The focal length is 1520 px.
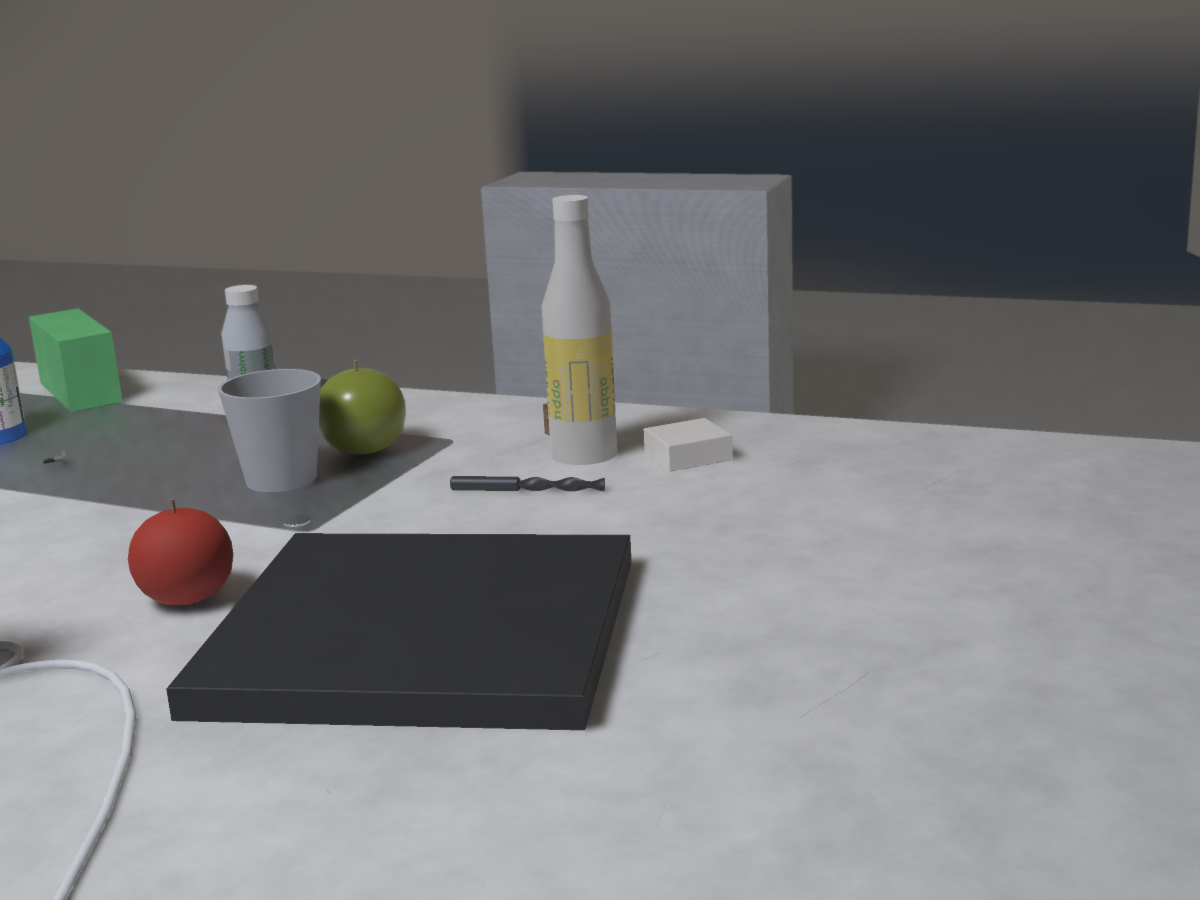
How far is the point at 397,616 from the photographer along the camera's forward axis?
101.3cm

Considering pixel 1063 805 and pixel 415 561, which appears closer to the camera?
pixel 1063 805

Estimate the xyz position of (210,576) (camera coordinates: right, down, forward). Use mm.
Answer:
(-276, 90, 1082)

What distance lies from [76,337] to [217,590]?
0.563m

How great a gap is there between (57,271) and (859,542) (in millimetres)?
6336

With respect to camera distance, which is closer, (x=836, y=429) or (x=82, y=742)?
(x=82, y=742)

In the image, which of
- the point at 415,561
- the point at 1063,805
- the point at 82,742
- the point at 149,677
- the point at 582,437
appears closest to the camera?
the point at 1063,805

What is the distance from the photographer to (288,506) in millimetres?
1282

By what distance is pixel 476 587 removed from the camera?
105.1 centimetres

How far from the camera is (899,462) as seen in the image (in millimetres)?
1313

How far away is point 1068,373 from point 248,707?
160.41 inches

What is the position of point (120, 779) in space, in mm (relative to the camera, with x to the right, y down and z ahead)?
(-274, 188, 870)

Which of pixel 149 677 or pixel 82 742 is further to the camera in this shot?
pixel 149 677

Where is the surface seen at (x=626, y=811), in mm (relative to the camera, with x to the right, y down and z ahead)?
(14, 195, 822)

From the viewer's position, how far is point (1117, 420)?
420.5cm

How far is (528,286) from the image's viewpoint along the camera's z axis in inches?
139.75

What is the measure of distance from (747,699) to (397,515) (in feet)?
1.387

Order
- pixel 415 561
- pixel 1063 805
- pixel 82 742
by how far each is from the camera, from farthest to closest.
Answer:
pixel 415 561 > pixel 82 742 > pixel 1063 805

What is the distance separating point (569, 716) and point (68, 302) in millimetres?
5810

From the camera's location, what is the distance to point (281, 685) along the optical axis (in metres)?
0.928

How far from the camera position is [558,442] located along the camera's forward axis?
4.426ft

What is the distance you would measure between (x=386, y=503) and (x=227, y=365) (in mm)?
287

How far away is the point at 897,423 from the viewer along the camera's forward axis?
1.411 m
